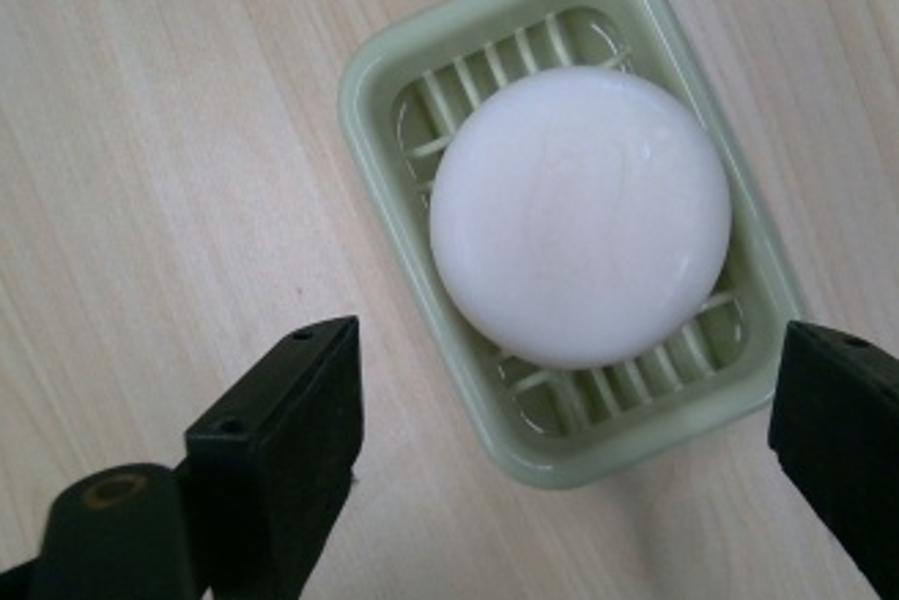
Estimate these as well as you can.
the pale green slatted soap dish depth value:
145 mm
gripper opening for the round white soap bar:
63 mm
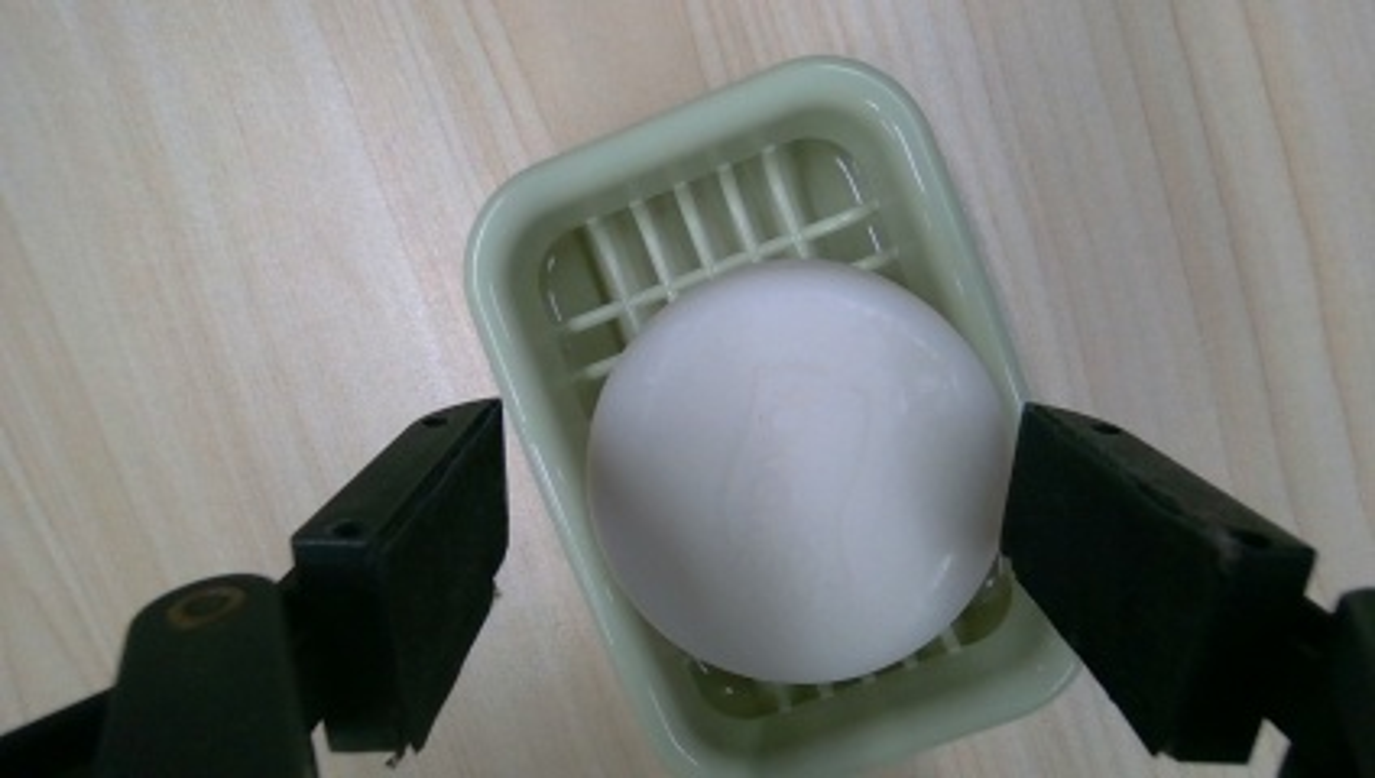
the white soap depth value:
101 mm
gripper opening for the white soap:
58 mm
